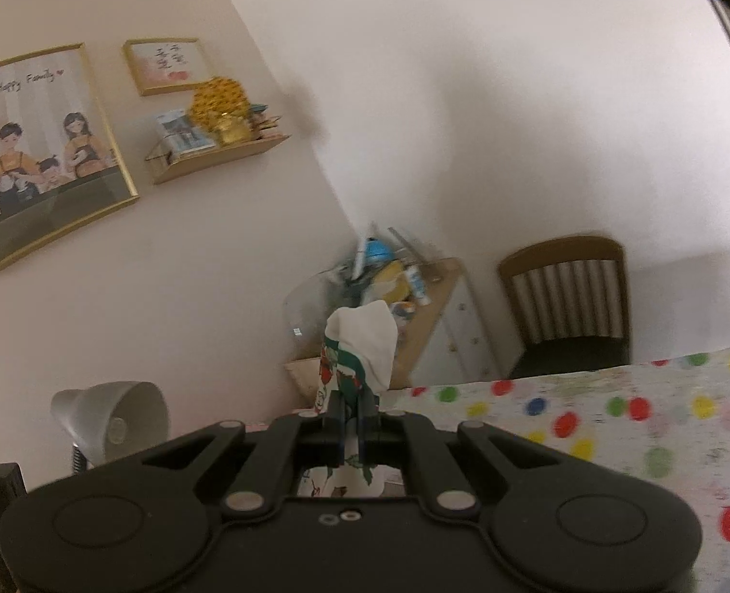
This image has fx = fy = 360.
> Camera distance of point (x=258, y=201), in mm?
995
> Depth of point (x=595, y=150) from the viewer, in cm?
84.7
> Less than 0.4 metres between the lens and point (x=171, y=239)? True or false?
false
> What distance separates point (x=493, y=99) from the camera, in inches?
36.2
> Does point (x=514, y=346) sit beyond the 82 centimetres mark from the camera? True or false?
true
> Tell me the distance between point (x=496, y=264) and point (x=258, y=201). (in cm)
79.6
